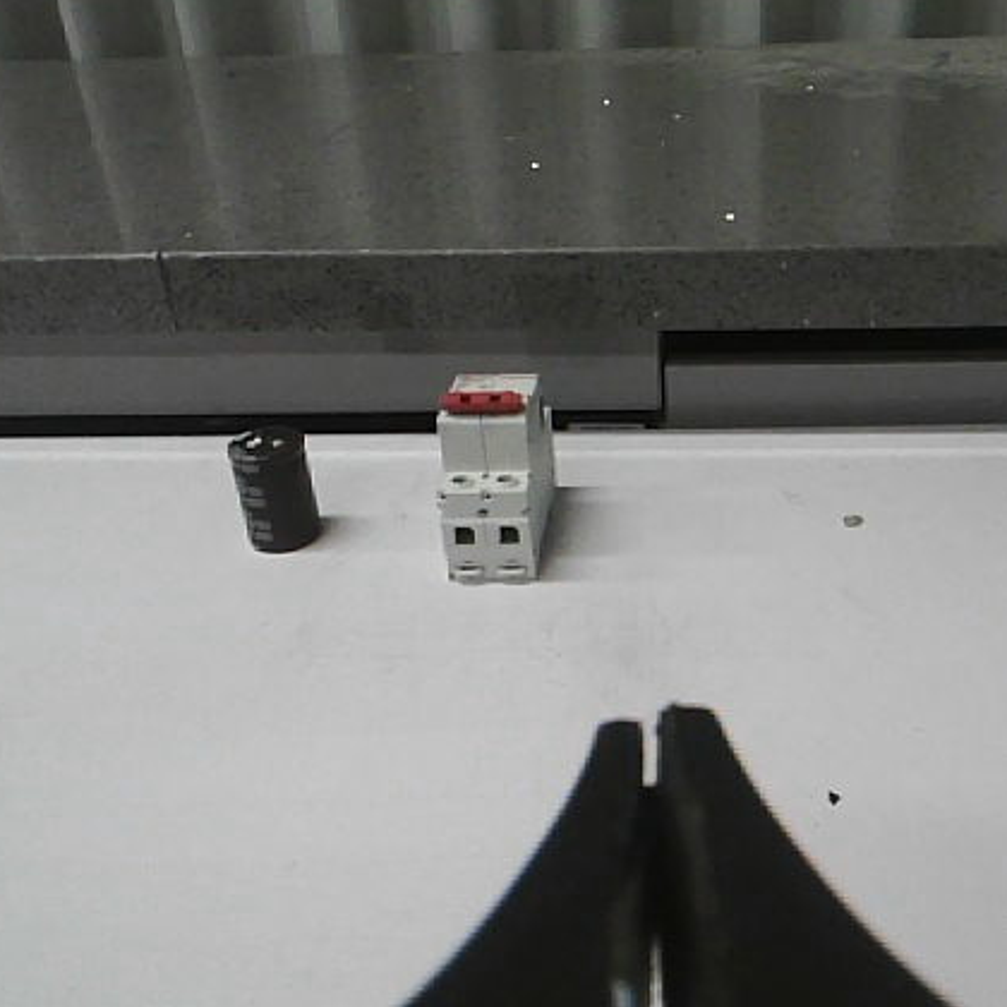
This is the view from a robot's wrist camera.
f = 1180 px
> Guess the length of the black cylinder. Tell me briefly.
The span of the black cylinder along its longest direction is 5.2 cm.
